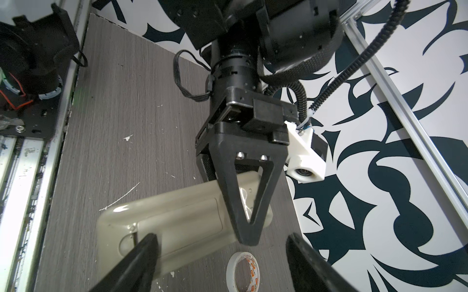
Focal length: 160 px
> Between the plastic tray at pixel <177, 217> and the white tape roll at pixel <241, 270>, which sits closer to the tool tip?
plastic tray
